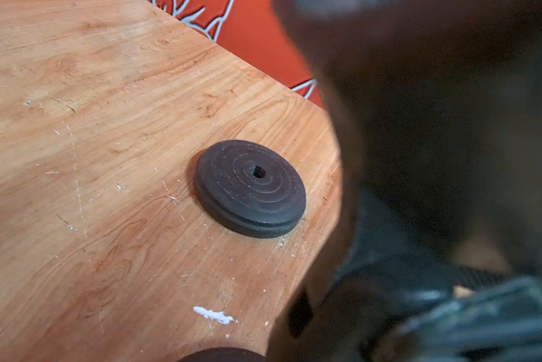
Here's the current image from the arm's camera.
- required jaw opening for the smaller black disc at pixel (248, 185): 4.2 inches
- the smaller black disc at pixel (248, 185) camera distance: 11.3 inches
